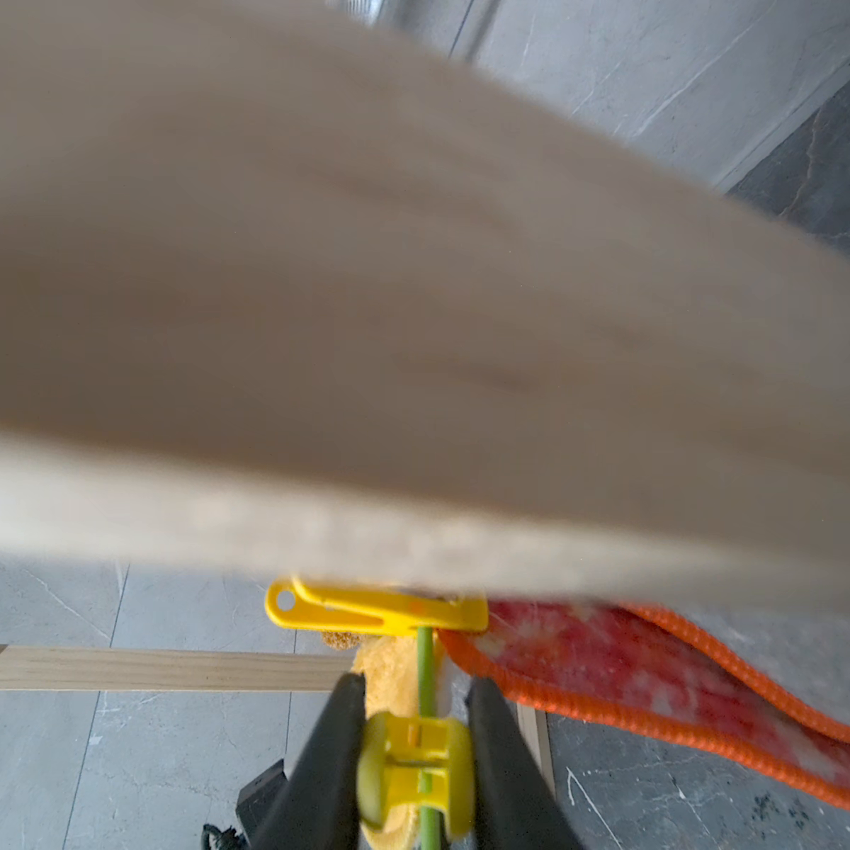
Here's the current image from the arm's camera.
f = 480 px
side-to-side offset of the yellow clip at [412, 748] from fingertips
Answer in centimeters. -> left: 0.3
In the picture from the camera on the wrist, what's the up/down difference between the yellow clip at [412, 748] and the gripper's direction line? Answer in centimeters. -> down: 1.1
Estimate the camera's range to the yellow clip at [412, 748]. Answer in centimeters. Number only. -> 9.7
